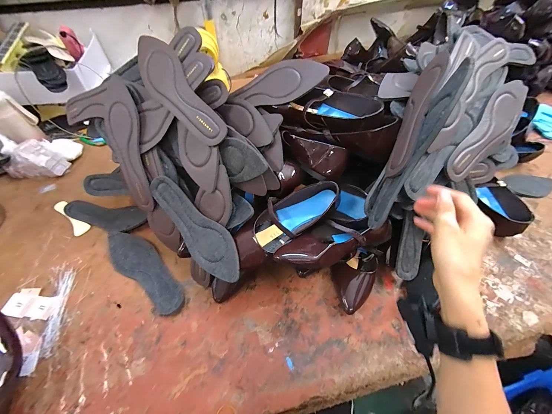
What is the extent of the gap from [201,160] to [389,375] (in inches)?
20.36

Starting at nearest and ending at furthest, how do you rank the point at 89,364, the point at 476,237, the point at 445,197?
the point at 476,237 < the point at 445,197 < the point at 89,364

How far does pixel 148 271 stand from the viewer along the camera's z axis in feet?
1.710

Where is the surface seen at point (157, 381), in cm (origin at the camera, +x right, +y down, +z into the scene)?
(-20.8, 30.6, 40.6)

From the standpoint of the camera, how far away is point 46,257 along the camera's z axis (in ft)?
1.806

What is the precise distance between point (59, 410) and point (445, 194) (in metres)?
0.685

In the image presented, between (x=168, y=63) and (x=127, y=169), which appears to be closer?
(x=168, y=63)

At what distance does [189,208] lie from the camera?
0.456 metres

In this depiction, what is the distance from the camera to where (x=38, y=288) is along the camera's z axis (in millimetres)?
509

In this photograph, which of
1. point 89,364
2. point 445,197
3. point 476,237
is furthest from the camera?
point 89,364

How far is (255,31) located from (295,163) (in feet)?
2.660

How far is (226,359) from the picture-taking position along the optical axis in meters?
0.426

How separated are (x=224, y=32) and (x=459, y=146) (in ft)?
3.119

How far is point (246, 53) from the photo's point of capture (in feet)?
3.323

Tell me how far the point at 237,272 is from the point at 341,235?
0.218 m

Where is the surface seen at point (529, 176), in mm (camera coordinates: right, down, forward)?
(717, -86, 655)

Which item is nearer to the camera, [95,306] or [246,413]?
[246,413]

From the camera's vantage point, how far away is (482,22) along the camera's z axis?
2.716 feet

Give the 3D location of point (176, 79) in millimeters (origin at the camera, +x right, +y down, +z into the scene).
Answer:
(-180, -230, 419)

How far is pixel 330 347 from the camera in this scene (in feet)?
1.421

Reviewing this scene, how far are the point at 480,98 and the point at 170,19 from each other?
989mm

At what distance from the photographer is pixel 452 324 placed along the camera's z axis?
0.254m

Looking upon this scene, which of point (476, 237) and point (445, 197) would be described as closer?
point (476, 237)
